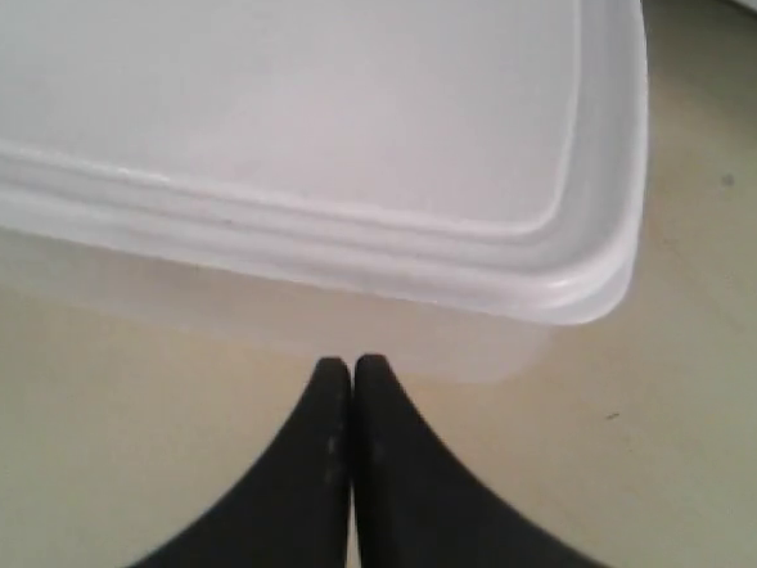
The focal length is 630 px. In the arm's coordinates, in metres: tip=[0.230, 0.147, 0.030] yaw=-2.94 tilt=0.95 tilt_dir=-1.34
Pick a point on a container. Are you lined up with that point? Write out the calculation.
Container: at (289, 104)
Spot straight below the gripper: (349, 461)
Gap right in the picture: about -0.014 m
Gap up in the picture: about 0.065 m
Picture right, in the arm's axes = (cos(yaw), sin(yaw)) = (cos(-2.94), sin(-2.94)) = (-0.980, -0.200)
Picture up, in the arm's axes = (-sin(yaw), cos(yaw)) = (0.200, -0.980)
Move = gap right * picture right + gap up * picture up = -0.014 * (-0.980, -0.200) + 0.065 * (0.200, -0.980) = (0.027, -0.061) m
Goal = tip + move = (0.230, 0.147) + (0.027, -0.061) = (0.257, 0.086) m
Distance to move = sqrt(0.027^2 + (-0.061)^2) = 0.067 m
Lined up (within 0.02 m)? 0.067 >= 0.02, so no
